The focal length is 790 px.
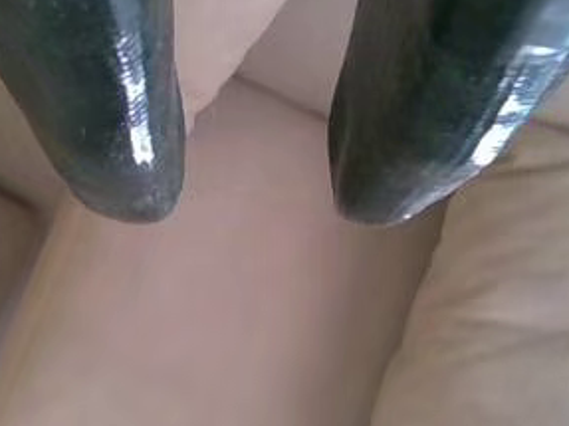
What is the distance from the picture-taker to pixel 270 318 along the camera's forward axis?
2.443 feet

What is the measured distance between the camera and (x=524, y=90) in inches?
2.82

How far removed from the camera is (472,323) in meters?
0.706

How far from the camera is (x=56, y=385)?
65.0 centimetres

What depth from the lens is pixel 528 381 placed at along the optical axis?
68.9 cm

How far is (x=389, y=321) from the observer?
778mm

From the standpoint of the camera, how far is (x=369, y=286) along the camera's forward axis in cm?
78.1

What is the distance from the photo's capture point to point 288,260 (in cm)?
75.8
